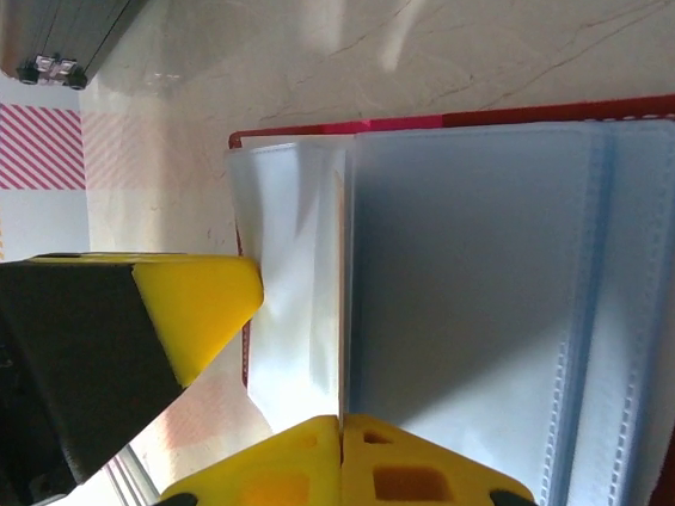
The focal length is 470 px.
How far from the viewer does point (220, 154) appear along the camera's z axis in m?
0.21

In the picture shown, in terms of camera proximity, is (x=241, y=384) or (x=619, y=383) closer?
(x=619, y=383)

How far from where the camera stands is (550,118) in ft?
0.29

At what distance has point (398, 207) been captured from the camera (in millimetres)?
116

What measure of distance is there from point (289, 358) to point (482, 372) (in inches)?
3.02

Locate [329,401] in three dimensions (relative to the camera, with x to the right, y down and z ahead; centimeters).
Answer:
(-0.3, 4.5, 14.2)

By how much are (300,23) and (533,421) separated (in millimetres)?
132

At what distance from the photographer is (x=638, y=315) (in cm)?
7.3

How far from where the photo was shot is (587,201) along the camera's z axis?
0.08m

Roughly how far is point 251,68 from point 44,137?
445 mm

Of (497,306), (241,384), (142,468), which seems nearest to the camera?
(497,306)

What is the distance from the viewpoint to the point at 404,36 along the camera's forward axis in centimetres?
11.6

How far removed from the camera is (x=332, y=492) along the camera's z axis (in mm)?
62

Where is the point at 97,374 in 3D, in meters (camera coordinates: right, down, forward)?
(-0.060, 0.030, 0.115)

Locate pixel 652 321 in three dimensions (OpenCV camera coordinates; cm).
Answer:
(4.9, 1.1, 7.2)

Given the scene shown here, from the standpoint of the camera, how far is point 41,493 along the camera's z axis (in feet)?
0.39

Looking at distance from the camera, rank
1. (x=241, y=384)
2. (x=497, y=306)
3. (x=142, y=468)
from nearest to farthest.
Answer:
(x=497, y=306) < (x=241, y=384) < (x=142, y=468)

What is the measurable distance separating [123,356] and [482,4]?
116mm

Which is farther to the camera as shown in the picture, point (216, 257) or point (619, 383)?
point (216, 257)

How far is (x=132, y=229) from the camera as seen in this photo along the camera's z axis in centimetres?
33.9

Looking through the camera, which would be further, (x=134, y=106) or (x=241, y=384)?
(x=134, y=106)

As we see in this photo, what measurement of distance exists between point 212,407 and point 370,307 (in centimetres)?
14.8

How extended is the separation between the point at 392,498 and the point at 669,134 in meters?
0.07
